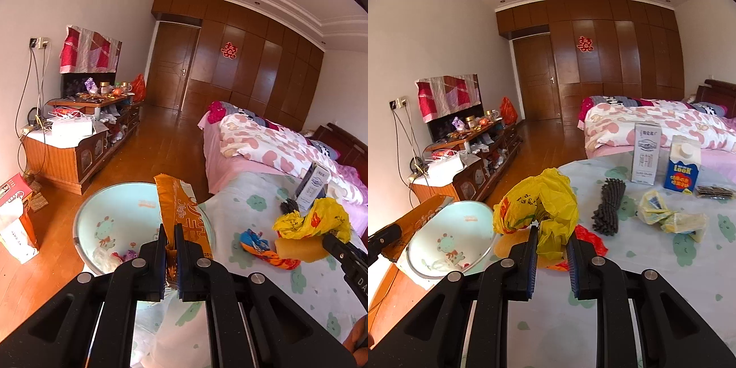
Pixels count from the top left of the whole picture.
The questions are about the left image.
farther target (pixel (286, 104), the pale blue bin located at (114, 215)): pixel (286, 104)
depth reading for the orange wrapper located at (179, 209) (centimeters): 12.4
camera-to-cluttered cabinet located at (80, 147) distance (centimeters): 87.4
